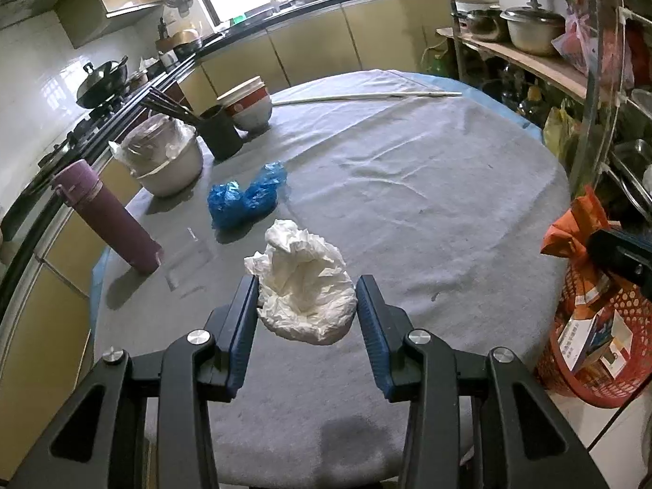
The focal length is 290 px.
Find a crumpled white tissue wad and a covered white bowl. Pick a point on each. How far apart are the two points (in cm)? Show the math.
Crumpled white tissue wad: at (306, 295), depth ≈ 11.0 cm
Covered white bowl: at (167, 168), depth ≈ 52.4 cm
Gap across the image ≈ 29.5 cm
Depth gap = 52.4 - 11.0 = 41.4 cm
Straight-line distance = √(gap across the image² + depth gap²) = √(29.5² + 41.4²) = 50.8 cm
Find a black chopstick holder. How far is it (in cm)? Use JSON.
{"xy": [218, 130], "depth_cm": 58.0}
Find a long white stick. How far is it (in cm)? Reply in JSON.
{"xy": [367, 96], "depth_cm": 59.6}
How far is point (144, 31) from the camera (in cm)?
164.1
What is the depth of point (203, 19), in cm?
169.1
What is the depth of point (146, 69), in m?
1.45
